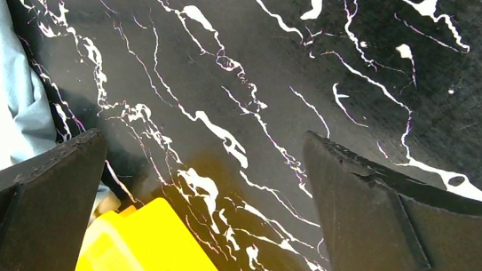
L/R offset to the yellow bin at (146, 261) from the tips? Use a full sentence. The left/right gap between the gripper fingers and the yellow bin at (146, 261) measures 43 millimetres to the left.
